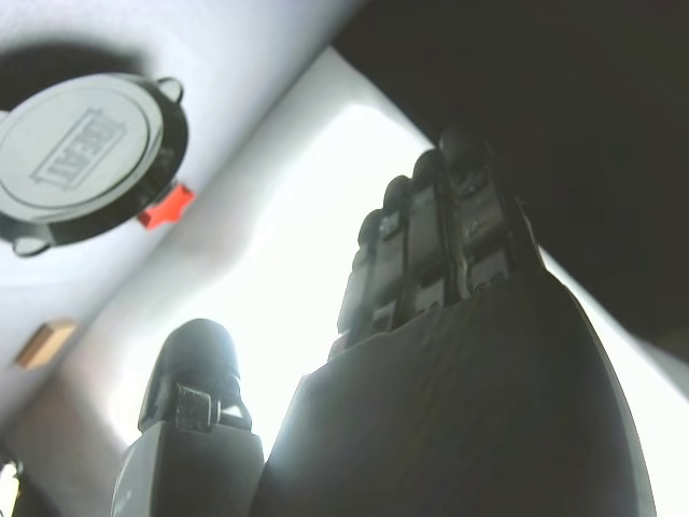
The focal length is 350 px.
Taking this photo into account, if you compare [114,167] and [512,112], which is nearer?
[114,167]

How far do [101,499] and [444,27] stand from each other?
0.787m

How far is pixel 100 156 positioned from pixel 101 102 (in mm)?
48

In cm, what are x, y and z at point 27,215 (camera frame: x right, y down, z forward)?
(-24.8, -4.3, 25.2)

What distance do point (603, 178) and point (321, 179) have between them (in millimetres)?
370

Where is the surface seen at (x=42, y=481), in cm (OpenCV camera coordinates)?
(-45.0, 28.6, 47.4)

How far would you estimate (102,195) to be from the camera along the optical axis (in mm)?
297

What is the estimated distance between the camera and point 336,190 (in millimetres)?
455

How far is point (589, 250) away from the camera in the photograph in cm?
48.2

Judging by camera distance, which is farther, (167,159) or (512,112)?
(512,112)

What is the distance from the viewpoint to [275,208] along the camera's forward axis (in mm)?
449

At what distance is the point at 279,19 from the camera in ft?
1.091

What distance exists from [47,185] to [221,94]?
167 mm

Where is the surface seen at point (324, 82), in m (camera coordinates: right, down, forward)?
(-0.055, -0.239, 0.440)

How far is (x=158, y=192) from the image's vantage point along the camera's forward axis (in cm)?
33.0

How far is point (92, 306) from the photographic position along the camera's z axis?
414 millimetres

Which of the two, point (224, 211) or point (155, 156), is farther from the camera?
point (224, 211)

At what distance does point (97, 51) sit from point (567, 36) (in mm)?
500

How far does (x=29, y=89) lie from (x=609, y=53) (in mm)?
569

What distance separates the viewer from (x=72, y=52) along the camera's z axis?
0.205 metres

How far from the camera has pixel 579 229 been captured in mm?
480
